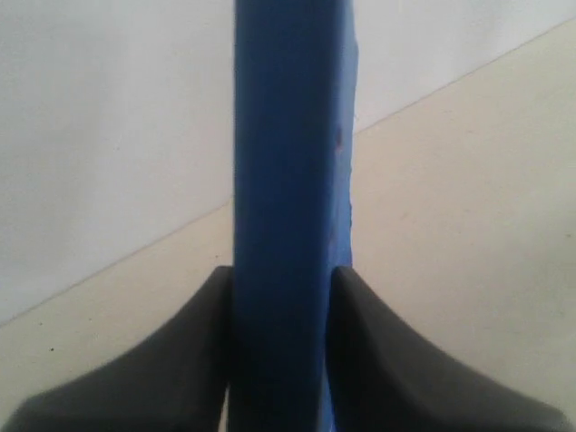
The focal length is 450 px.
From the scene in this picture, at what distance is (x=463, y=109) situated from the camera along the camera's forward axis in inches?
20.15

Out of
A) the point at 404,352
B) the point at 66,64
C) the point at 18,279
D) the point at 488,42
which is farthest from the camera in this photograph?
the point at 488,42

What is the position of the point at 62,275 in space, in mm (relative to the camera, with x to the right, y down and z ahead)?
(-198, 52, 398)

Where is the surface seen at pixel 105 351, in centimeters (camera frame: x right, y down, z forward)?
(-15.0, 11.1, 37.5)

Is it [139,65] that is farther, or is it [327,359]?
[139,65]

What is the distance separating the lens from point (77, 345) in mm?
383

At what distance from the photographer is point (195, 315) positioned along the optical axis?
0.285ft

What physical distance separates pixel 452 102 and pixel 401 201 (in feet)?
0.564

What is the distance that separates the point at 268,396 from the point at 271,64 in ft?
0.236

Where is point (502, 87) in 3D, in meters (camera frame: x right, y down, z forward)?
(0.253, -0.152, 0.527)

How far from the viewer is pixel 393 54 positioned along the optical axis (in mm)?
447

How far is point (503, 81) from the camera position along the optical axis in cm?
53.5

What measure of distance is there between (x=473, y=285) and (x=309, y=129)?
0.318 metres

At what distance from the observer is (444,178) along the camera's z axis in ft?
1.460

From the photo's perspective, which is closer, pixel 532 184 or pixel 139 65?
pixel 139 65

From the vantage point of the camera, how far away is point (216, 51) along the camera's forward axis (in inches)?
12.98

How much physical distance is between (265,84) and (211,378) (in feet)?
0.181

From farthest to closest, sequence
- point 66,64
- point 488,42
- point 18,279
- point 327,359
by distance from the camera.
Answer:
point 488,42
point 18,279
point 66,64
point 327,359

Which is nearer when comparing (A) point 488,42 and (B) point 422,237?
(B) point 422,237

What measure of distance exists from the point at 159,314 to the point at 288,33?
1.139 feet

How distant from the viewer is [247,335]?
0.100 metres

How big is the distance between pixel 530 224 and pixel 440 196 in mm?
79

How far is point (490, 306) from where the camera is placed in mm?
350
